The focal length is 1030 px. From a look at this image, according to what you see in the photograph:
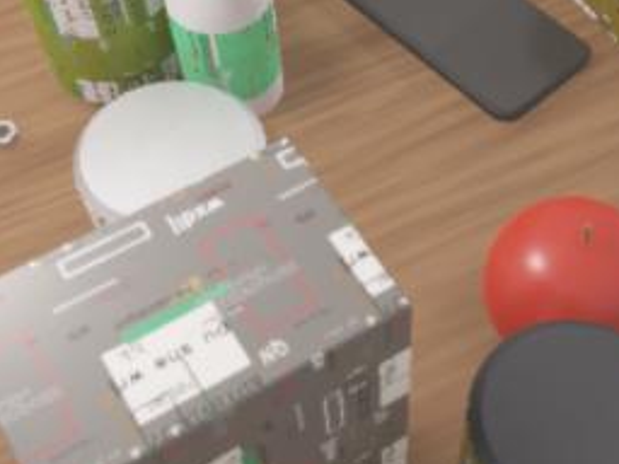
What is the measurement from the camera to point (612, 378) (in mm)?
296

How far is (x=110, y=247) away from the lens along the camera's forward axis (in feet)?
0.890

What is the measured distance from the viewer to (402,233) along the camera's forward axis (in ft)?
1.556

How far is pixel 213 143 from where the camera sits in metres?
0.465

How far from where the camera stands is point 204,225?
273mm

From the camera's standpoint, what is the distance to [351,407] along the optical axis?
11.25 inches
